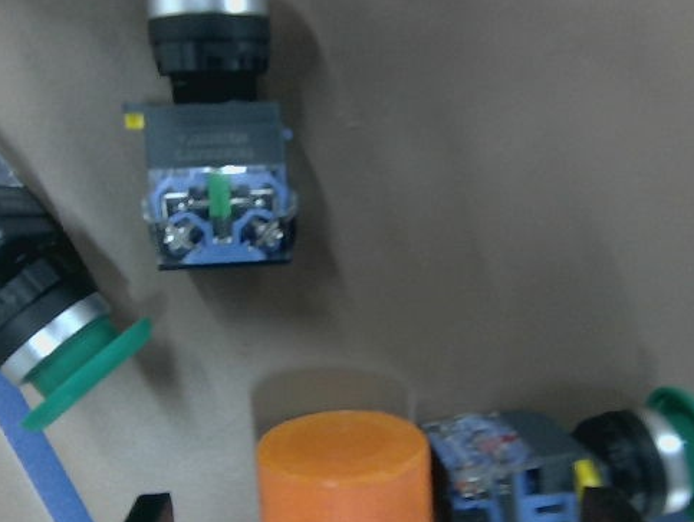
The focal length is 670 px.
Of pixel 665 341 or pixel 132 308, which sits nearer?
pixel 132 308

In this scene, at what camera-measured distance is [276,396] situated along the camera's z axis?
0.20m

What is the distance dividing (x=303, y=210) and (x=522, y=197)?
0.06 meters

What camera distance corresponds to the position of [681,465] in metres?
0.18

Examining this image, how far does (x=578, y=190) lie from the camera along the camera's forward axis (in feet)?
0.65

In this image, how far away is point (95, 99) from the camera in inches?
7.01

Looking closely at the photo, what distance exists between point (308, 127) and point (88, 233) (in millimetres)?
68

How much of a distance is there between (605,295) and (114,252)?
0.477 ft

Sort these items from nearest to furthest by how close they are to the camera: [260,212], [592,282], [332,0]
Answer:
[260,212] → [332,0] → [592,282]

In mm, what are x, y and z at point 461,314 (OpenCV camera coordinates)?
(34, 16, 200)

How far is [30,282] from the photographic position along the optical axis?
0.15 m

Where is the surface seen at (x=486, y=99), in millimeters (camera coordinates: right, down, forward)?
(40, -46, 192)

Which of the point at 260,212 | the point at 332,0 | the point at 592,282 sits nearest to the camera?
the point at 260,212

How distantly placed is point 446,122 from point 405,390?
80 mm

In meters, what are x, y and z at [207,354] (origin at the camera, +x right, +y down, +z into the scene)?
(-0.040, 0.027, 0.191)

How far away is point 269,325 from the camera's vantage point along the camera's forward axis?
0.19 meters

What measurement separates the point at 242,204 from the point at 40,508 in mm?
112

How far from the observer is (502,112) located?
19.3 centimetres

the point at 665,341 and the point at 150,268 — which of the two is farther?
the point at 665,341

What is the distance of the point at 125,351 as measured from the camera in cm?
15.2

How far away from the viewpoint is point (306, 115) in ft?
0.61

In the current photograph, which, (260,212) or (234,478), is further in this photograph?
(234,478)

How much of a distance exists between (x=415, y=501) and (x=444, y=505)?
0.02 metres
